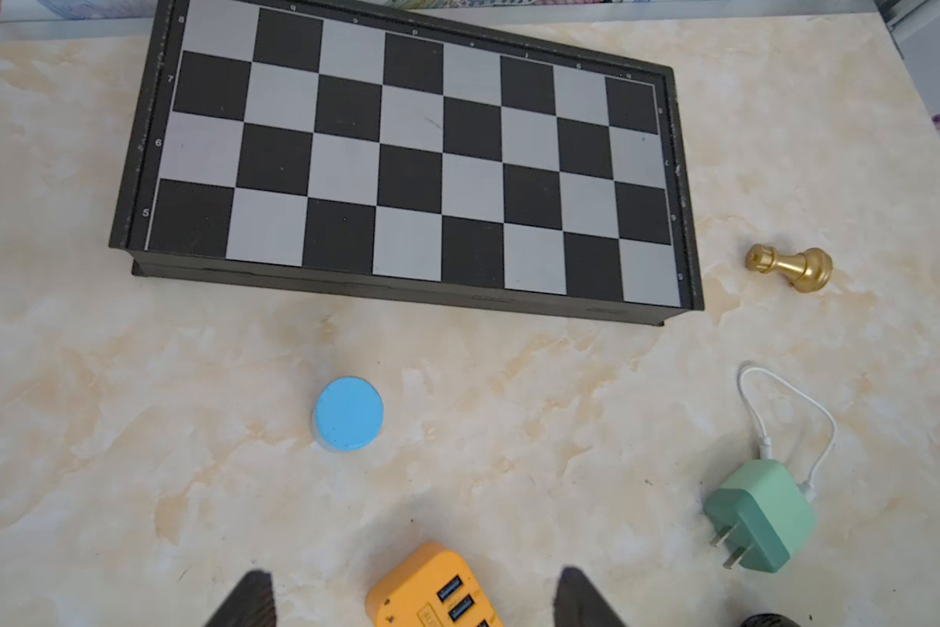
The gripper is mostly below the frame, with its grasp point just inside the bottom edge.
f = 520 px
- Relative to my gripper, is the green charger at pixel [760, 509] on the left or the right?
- Right.
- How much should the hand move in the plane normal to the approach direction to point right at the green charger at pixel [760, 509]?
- Right 19.1 centimetres / down 13.6 centimetres.
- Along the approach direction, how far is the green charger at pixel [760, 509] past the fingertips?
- 14.7 centimetres.
